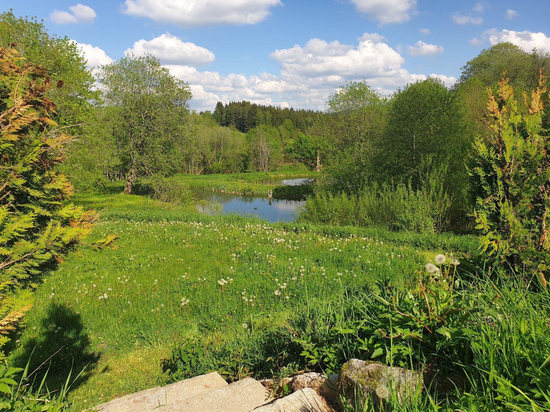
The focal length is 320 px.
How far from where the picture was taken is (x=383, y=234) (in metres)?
11.7

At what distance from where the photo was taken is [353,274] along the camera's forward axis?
6.43 meters

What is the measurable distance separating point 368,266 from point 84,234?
562cm

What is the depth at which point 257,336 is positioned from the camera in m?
3.97

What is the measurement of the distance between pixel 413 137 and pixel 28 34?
81.5 feet

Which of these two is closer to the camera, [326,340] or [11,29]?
[326,340]

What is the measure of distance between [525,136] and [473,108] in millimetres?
22866

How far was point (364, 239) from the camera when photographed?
10.4m

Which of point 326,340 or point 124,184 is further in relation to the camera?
point 124,184

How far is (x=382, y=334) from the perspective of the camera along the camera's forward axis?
8.09 feet

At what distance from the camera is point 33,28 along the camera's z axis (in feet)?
69.1

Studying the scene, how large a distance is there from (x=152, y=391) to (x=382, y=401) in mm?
2240

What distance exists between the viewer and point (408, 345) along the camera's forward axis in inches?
91.9

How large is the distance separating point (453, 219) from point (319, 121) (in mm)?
18260

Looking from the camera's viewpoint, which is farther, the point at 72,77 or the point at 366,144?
the point at 366,144

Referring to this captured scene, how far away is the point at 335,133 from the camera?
28.2 m

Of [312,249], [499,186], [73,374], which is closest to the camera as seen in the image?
[73,374]

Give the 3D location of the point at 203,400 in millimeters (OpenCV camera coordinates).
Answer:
(-594, 1631, 2678)

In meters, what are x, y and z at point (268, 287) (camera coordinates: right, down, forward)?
(-0.13, 1.54, 6.05)

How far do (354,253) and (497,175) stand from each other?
3.81 m

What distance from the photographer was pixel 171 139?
28.3 meters

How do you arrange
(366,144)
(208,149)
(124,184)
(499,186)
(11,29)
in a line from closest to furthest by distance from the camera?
(499,186) → (11,29) → (366,144) → (124,184) → (208,149)

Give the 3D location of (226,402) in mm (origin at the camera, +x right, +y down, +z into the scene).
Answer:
(-407, 1653, 2688)
